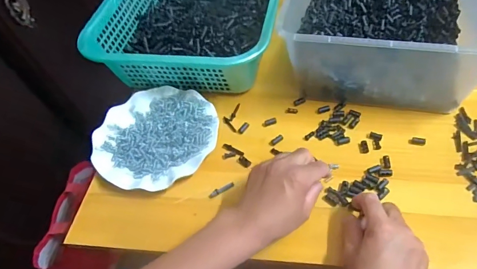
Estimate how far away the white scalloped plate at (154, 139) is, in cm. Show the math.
Endpoints: (91, 138), (217, 138)
Physical span: about 19.2 cm
Span in the image = 217 - 91 = 126 px
Focal length: about 350 px
Depth = focal length * physical span / span in the image = 350 * 19.2 / 126 = 53.3 cm
